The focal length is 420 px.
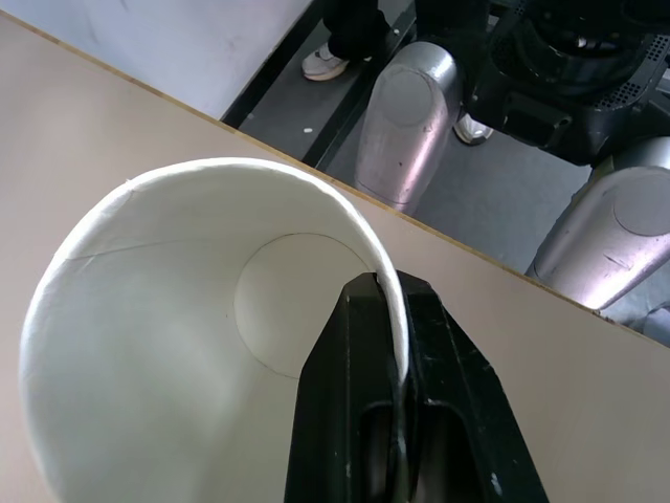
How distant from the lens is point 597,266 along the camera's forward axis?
34.7 cm

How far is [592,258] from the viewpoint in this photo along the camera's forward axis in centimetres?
34.7

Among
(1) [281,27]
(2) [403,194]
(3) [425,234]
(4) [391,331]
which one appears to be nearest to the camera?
(4) [391,331]

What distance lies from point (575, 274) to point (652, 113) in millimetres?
141

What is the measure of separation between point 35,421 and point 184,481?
0.039m

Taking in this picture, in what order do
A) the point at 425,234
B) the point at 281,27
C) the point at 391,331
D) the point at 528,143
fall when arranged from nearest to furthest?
the point at 391,331, the point at 425,234, the point at 528,143, the point at 281,27

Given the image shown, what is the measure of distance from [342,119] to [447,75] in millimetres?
720

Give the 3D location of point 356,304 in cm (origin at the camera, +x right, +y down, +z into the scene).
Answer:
(0.4, 0.9, 7.2)

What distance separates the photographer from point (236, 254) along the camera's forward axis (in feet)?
0.436

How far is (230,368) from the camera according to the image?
13.5 cm

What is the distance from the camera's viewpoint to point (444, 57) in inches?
14.41

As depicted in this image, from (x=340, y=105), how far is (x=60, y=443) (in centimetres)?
108.5

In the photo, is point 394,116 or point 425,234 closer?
point 425,234

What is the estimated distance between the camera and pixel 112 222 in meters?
0.073

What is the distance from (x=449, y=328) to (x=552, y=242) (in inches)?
14.63

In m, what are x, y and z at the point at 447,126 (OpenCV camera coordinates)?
(0.110, -0.125, 0.403)

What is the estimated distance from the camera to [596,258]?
1.128 ft

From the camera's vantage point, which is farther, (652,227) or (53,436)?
(652,227)

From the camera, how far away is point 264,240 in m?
0.136

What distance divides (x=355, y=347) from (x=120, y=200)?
0.153 ft

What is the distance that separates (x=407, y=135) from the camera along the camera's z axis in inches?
16.29

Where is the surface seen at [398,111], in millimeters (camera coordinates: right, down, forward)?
(62, -140, 405)

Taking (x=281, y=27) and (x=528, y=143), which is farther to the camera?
(x=281, y=27)
